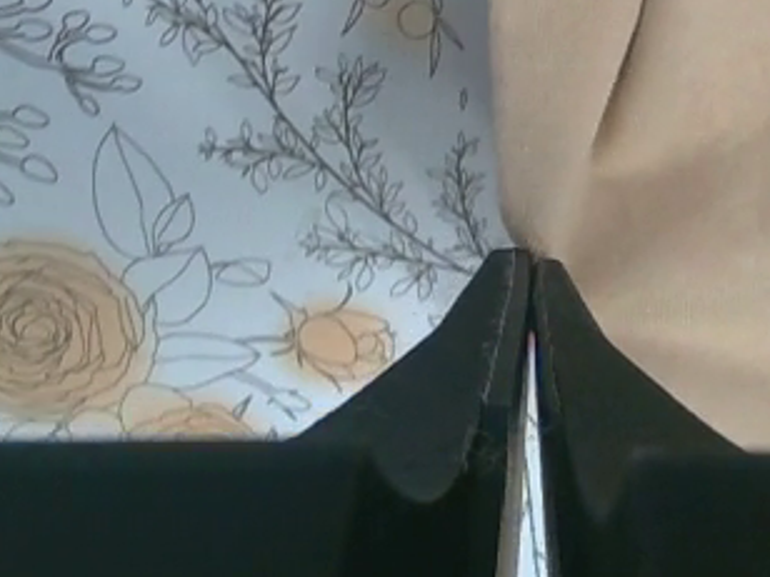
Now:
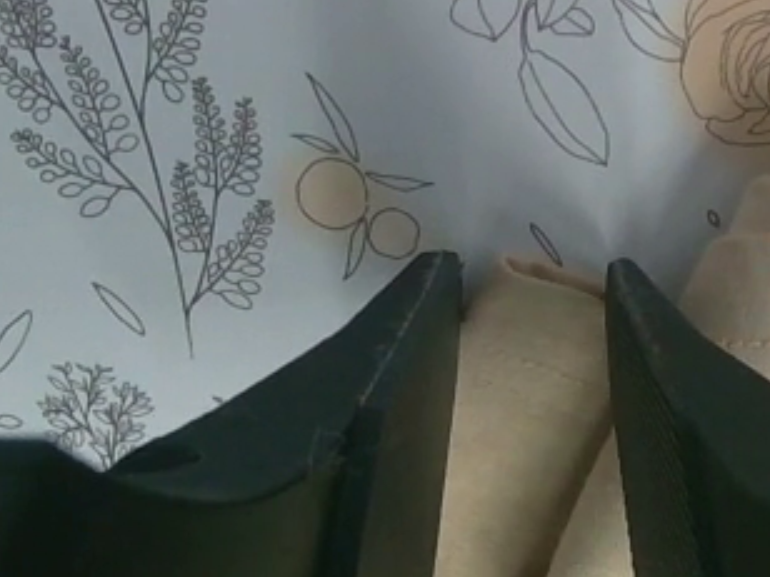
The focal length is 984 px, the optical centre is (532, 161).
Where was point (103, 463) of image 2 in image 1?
out of view
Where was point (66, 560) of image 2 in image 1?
on the gripper
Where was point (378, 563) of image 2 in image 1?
on the gripper
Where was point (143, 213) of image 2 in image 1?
out of view
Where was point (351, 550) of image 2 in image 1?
on the gripper
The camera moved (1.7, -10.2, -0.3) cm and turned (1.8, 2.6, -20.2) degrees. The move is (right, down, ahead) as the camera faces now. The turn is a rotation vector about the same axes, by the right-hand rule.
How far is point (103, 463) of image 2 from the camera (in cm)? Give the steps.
Match in image 1: out of view, so can't triangulate
Estimated depth ≈ 16.1 cm
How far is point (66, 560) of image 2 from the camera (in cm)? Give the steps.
Match in image 1: it moves with the camera, so can't triangulate
Estimated depth ≈ 3.5 cm
